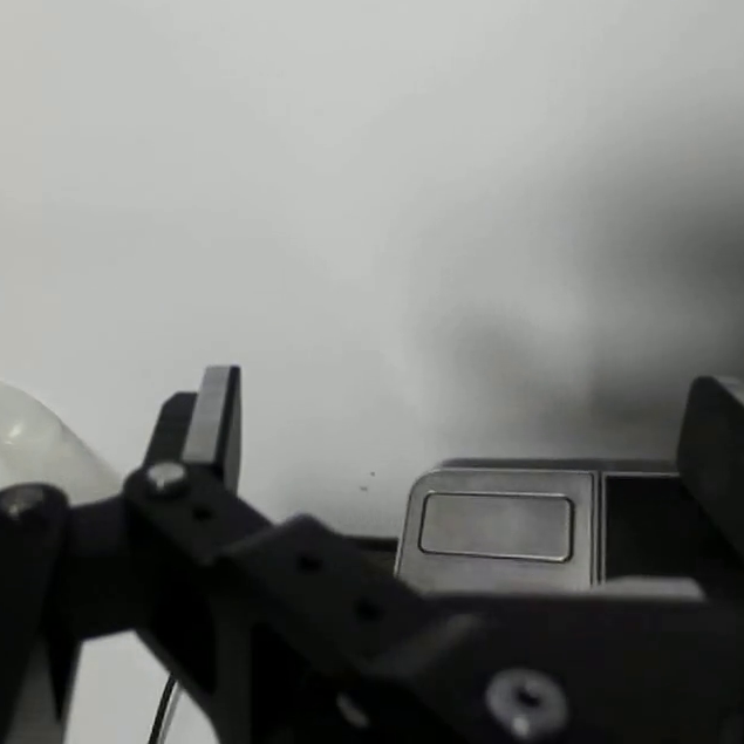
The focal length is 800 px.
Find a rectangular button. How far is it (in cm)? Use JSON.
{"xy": [512, 525], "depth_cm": 32.0}
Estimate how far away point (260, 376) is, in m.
0.35
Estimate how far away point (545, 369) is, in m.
0.30
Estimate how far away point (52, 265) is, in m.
0.33
